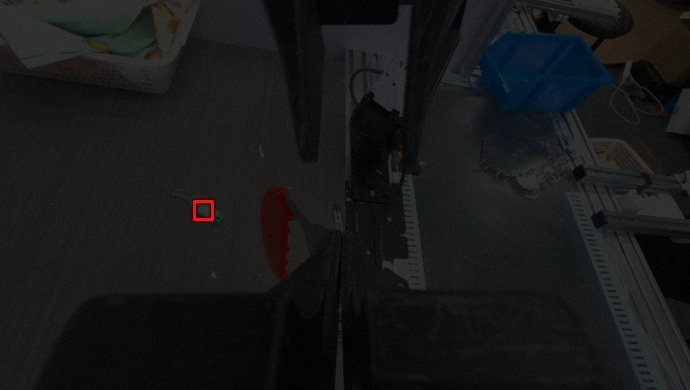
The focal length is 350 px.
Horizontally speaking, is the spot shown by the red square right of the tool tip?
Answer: No.
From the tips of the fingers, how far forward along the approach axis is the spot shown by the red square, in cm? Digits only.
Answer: 25.0
